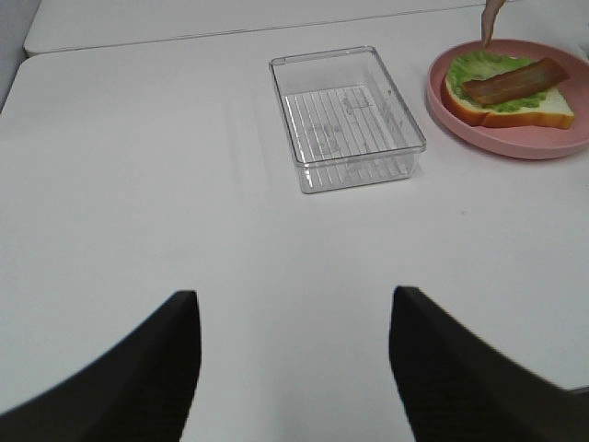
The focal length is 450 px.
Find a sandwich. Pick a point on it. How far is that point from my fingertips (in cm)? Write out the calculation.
Where the fingertips would meet: pixel (292, 320), depth ≈ 12.1 cm
Sandwich: pixel (490, 89), depth ≈ 53.3 cm
Forward = object depth − fingertip depth = 53.3 − 12.1 = 41.2 cm
Right of the fingertips ≈ 23.0 cm
Down from the fingertips ≈ -16.1 cm
Total distance = √(forward² + right² + down²) = √(41.2² + 23.0² + (-16.1)²) = 49.9 cm
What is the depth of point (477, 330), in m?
0.374
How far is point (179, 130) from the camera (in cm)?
54.7
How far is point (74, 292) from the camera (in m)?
0.406
